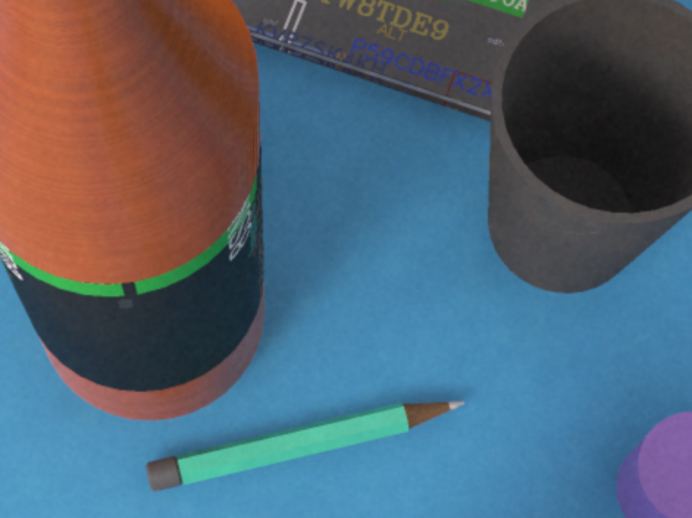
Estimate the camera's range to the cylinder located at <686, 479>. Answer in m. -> around 0.527 m
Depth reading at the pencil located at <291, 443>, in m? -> around 0.552 m
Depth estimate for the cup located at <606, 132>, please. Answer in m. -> around 0.573 m
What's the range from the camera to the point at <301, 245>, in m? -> around 0.583 m
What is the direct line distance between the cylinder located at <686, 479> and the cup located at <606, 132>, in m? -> around 0.120 m
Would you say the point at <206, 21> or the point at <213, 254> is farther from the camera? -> the point at <213, 254>
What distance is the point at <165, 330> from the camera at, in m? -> around 0.466 m
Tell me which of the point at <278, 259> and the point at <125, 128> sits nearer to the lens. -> the point at <125, 128>
